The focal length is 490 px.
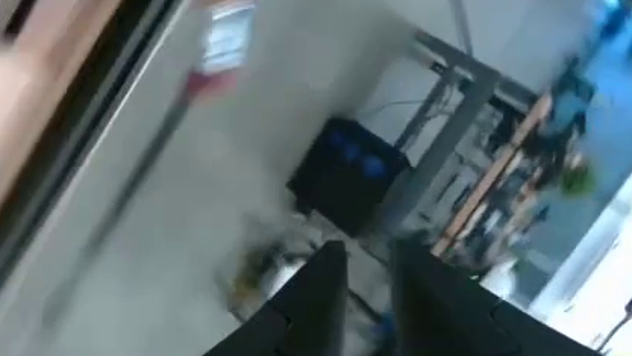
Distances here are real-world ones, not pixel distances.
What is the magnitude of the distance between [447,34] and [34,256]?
3.19 metres

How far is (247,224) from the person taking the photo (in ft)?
8.54

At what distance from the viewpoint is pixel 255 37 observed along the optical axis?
1776 millimetres

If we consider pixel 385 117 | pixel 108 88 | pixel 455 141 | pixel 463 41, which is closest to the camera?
pixel 108 88

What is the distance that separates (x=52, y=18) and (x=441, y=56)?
285.2 cm

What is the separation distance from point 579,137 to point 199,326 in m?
2.82

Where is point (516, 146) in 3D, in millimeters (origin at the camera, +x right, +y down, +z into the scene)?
(1102, -174, 2666)

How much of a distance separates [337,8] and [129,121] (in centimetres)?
102.0

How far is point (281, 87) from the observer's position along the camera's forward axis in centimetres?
210.2

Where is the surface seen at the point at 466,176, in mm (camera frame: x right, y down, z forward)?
(849, -8, 2748)

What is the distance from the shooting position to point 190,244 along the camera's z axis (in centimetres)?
226.0

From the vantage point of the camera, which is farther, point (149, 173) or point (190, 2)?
point (149, 173)

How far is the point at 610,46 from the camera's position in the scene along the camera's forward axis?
3.34 metres

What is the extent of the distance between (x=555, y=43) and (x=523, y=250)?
1509mm

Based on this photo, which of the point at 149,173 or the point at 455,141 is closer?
the point at 149,173

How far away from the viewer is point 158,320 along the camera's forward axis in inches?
95.94

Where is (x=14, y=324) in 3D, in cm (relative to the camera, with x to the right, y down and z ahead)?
(-100.3, 49.0, 164.9)

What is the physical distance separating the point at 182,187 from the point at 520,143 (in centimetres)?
180.6

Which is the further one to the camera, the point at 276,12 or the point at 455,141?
the point at 455,141

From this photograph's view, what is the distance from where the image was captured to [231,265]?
274.5 cm

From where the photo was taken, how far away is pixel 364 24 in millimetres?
2352

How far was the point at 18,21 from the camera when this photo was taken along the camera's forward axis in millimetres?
234

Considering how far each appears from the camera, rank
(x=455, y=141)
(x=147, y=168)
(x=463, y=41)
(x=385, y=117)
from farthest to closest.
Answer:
1. (x=463, y=41)
2. (x=385, y=117)
3. (x=455, y=141)
4. (x=147, y=168)
